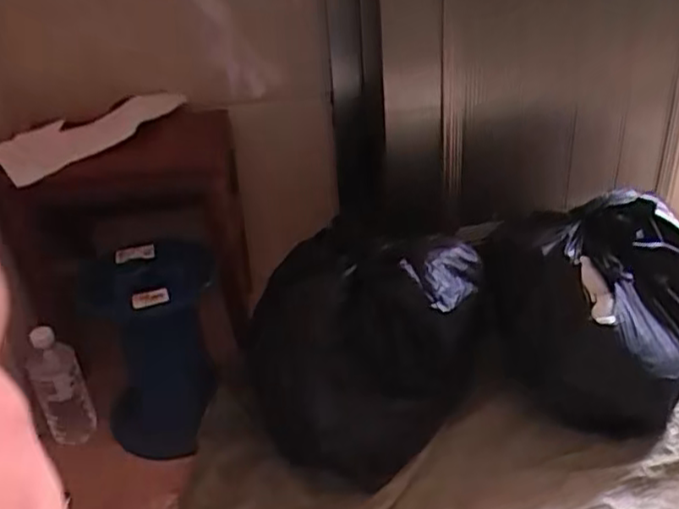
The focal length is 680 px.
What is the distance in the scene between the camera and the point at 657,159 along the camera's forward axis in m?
1.470

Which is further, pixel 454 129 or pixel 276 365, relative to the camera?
pixel 454 129

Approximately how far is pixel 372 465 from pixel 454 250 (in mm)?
358

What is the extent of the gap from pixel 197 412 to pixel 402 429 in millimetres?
314

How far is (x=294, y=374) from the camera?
1.069 meters

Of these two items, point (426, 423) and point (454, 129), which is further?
point (454, 129)

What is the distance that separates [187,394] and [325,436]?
22.2 centimetres

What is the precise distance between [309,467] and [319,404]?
0.319 ft

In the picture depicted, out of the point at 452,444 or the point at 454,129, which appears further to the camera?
the point at 454,129

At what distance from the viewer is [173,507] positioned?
1.000 m

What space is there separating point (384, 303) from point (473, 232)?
46.4 centimetres

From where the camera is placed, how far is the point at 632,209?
1.123 metres

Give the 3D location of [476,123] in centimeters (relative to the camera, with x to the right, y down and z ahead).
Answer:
(27.0, -25.9, 132.0)

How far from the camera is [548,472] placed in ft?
3.282

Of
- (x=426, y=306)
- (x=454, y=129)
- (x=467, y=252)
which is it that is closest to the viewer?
(x=426, y=306)

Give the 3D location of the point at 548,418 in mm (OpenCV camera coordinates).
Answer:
(327, 257, 1044)

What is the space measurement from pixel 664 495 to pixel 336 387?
51.0cm

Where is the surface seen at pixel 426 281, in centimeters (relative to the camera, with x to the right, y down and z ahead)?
(12.5, 3.9, 96.4)

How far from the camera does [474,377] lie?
103.4 cm

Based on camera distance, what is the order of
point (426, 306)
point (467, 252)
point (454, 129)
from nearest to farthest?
point (426, 306)
point (467, 252)
point (454, 129)

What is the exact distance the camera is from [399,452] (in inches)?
41.38

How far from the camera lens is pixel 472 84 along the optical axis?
1.268 metres

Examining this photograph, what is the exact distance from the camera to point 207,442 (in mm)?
1085
